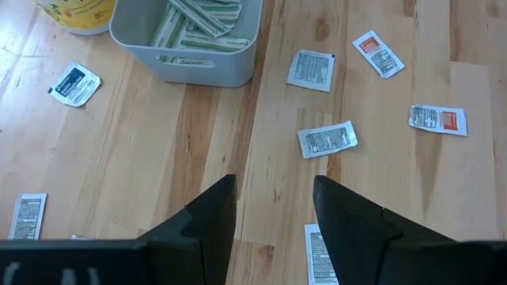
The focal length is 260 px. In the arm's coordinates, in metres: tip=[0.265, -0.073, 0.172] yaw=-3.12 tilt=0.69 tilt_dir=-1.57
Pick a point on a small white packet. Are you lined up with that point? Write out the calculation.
Small white packet: at (312, 66)
Going straight down, the gripper lands at: (264, 215)
Gap right in the picture ≈ 0.061 m
Gap up in the picture ≈ 0.171 m
Picture right, in the arm's axes = (cos(yaw), sin(yaw)) = (cos(-3.12), sin(-3.12)) = (-1.000, -0.022)
Picture up, in the arm's axes = (-sin(yaw), cos(yaw)) = (0.022, -1.000)
Move = gap right × picture right + gap up × picture up = 0.061 × (-1.000, -0.022) + 0.171 × (0.022, -1.000) = (-0.057, -0.172) m
Target = tip + move = (0.265, -0.073) + (-0.057, -0.172) = (0.208, -0.245) m
Length of the move = √((-0.057)² + (-0.172)²) = 0.181 m
Lined up (within 0.02 m)? 0.181 ≥ 0.02, so no
